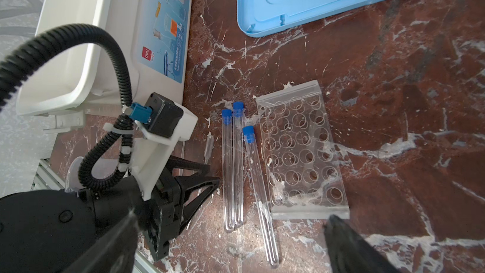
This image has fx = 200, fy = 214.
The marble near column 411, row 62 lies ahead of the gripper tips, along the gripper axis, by 5.7 inches.
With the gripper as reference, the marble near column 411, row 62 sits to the right.
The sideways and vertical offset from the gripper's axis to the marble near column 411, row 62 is 7.7 inches right and 1.4 inches up.
